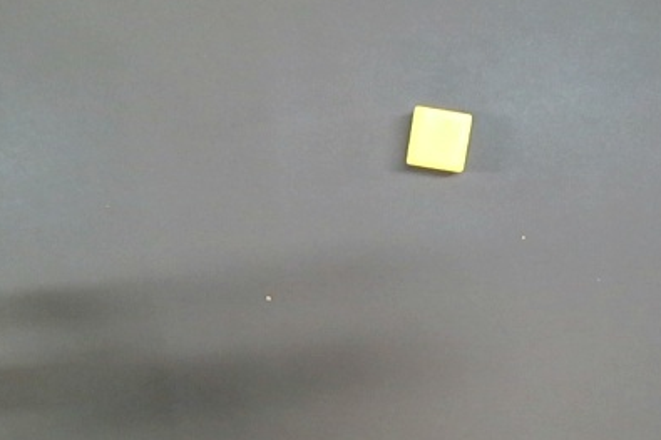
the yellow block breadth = 47 millimetres
